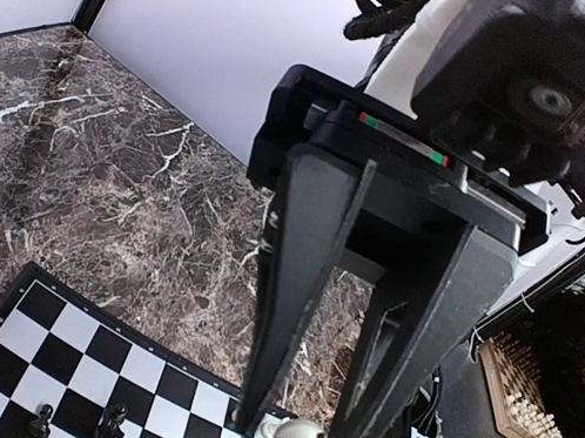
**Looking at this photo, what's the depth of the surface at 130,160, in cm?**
roughly 46.8 centimeters

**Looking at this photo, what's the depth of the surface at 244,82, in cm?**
roughly 65.2 centimeters

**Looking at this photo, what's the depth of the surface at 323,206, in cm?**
roughly 10.6 centimeters

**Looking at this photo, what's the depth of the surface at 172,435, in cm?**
roughly 26.6 centimeters

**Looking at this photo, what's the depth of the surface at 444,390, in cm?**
roughly 59.3 centimeters

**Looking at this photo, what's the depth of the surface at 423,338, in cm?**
roughly 10.4 centimeters

